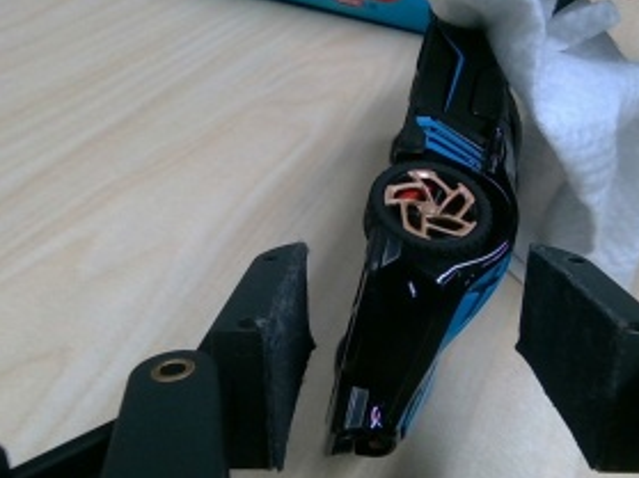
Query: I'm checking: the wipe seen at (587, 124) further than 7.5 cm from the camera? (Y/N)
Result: Y
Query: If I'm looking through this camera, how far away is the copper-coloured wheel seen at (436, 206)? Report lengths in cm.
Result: 8.2
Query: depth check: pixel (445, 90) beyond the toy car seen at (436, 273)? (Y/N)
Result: Y
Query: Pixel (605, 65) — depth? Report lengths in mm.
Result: 125
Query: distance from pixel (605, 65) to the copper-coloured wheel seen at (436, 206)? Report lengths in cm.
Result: 8.2
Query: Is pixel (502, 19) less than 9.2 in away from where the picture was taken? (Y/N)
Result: Y
